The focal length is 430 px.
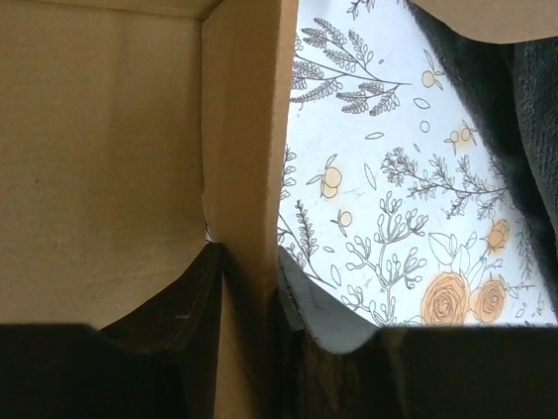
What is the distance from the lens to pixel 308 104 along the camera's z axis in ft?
0.583

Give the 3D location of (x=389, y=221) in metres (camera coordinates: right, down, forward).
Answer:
(0.053, 0.006, 0.210)

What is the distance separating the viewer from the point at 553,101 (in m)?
0.195

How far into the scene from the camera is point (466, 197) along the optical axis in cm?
23.9

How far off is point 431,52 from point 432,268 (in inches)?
4.32

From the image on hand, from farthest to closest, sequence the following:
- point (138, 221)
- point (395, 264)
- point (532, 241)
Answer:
point (532, 241) → point (395, 264) → point (138, 221)

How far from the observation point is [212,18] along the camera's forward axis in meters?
0.138

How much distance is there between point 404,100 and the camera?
0.206 m

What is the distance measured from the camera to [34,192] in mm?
125

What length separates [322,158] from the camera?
0.185m

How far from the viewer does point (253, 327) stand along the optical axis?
0.108 meters

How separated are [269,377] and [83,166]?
85 mm

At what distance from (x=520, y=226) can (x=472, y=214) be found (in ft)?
0.160

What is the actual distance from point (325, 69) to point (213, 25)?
5.9 centimetres

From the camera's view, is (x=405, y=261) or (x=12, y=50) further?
(x=405, y=261)

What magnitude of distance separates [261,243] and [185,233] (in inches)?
2.17

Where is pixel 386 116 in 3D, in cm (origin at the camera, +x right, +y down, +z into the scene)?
(4.9, -4.3, 20.1)

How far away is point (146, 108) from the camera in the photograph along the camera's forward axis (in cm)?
14.0

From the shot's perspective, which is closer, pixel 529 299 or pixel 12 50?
pixel 12 50

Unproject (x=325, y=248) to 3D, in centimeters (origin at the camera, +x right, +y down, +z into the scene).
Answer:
(2.0, 1.7, 19.2)

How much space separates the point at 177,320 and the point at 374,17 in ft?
0.539

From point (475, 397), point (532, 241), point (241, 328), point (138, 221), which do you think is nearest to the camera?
point (475, 397)

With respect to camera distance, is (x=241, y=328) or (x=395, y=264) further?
(x=395, y=264)
